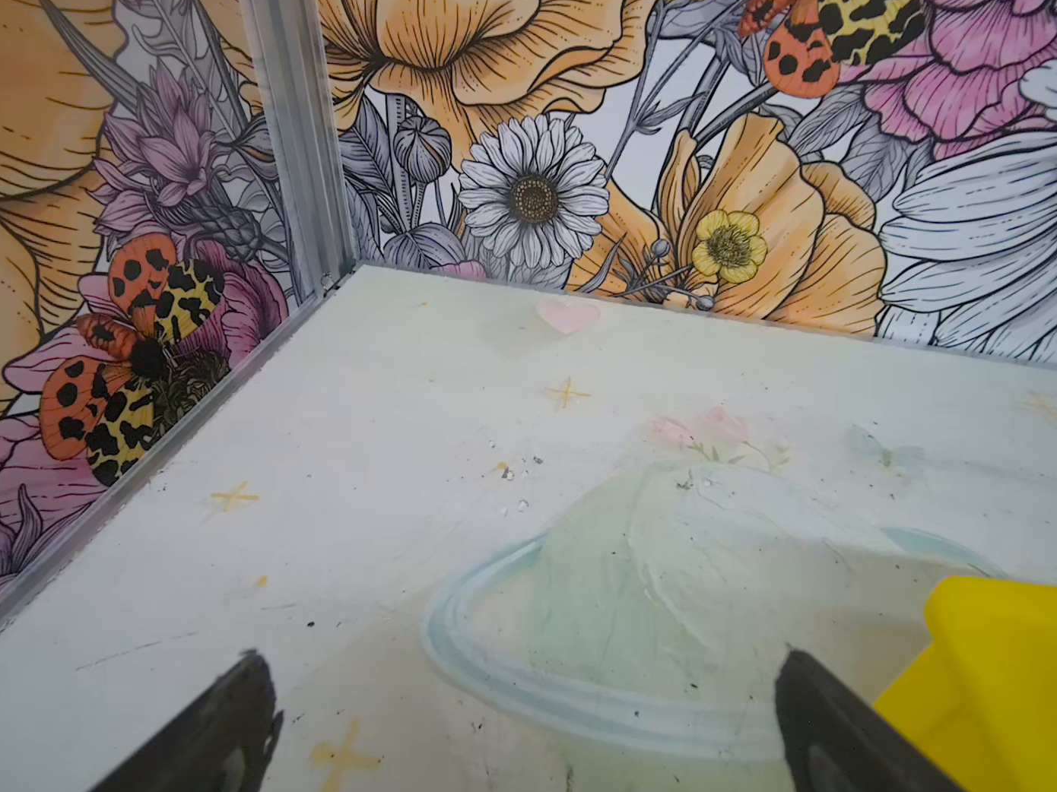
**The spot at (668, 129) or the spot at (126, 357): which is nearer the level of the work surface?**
spot at (126, 357)

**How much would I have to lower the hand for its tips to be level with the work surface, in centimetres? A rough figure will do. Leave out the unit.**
11

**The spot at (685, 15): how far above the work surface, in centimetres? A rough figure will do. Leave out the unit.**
18

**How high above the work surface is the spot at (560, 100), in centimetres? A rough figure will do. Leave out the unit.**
13

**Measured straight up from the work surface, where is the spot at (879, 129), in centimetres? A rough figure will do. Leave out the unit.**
13

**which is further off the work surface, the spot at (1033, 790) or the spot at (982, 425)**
spot at (1033, 790)

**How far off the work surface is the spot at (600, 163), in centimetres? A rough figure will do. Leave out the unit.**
9

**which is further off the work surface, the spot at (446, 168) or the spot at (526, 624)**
spot at (446, 168)

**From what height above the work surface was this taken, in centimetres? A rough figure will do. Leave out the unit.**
21

